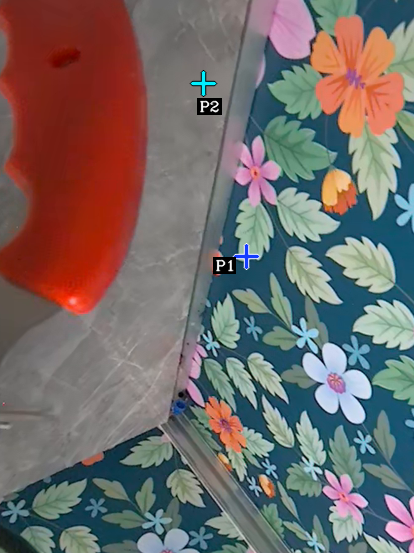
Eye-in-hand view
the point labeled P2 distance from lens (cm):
46
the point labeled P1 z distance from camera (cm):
60
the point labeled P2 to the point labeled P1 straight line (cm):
19
